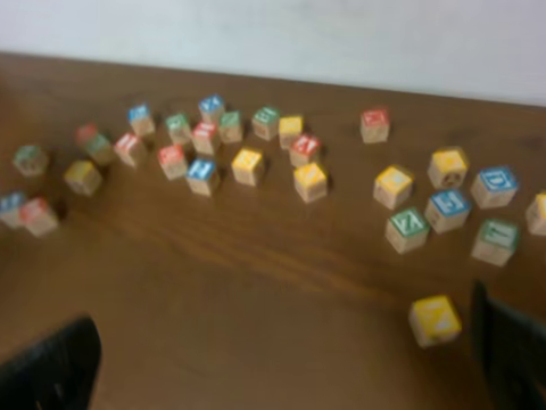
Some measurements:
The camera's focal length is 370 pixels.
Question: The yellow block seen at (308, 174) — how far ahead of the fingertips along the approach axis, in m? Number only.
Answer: 0.342

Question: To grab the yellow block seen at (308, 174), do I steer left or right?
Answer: right

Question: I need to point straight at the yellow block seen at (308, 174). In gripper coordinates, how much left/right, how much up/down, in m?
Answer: 0.036 right / 0.080 down

